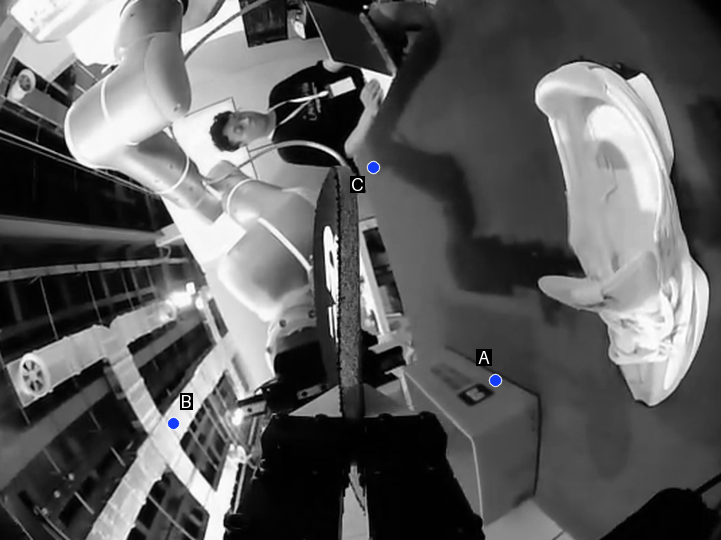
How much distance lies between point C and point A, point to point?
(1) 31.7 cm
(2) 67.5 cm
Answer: 2
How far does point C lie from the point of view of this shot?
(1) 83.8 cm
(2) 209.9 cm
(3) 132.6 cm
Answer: 1
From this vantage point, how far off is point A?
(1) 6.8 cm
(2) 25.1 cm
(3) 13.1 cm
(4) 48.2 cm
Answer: 4
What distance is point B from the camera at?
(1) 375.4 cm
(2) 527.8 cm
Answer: 1
